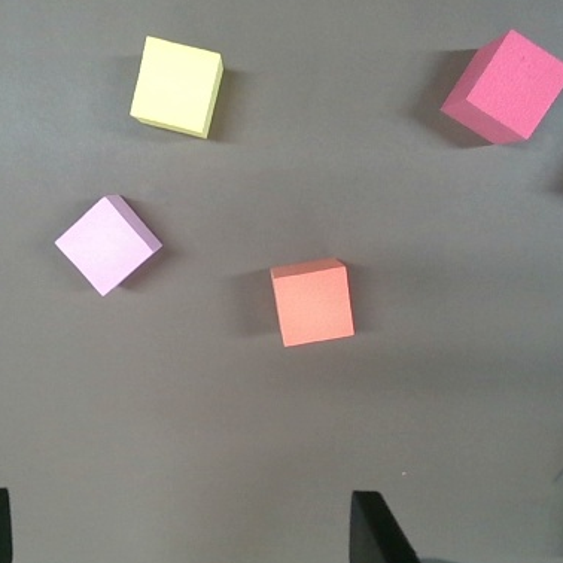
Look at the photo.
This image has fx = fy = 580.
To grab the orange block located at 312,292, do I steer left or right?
right
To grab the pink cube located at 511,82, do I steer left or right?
right
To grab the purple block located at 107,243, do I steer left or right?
left
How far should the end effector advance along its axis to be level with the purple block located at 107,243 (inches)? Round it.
approx. 13 inches
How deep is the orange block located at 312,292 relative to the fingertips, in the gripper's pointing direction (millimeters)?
approx. 325 millimeters
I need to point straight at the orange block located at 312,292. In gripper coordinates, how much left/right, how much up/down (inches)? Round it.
right by 4 inches; up by 2 inches
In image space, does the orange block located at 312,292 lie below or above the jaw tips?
above
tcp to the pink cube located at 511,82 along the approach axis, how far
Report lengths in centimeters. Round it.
approx. 30 centimeters
